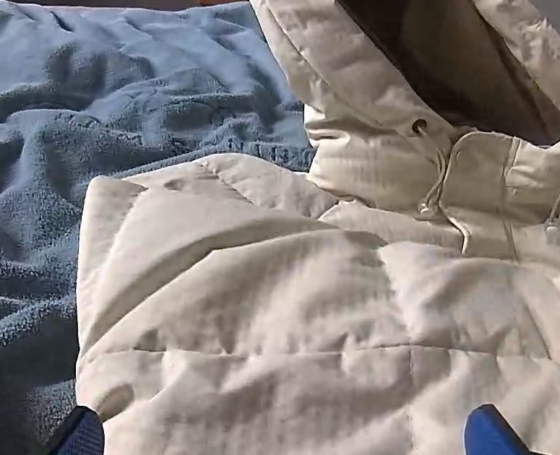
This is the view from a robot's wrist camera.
(1) Give the depth of point <321, 345> relative to the camera. I need it in centimetres. Reply in plain English.
Solution: The depth is 16.1 cm.
(2) Camera distance of point <436, 361>? I need it in centimetres. Reply in plain English.
Solution: I'd estimate 16.2 cm.
(3) I'd like to know the distance between point <436, 361> and point <534, 205>. I need it in centimetres. Reply in plain English.
Solution: Estimated: 23.0 cm.
(4) Depth check: which is nearer the camera, point <4, 297> or point <504, 47>? Reply in plain English.
Solution: It's point <4, 297>.
(5) If I'm looking through this camera, how far away is point <428, 193>? I need it in centimetres. Reply in plain English.
Solution: It's about 31.6 cm away.
(6) Find the depth of point <430, 230>. I need it in centimetres. Reply in plain English.
Solution: Close to 30.5 cm.
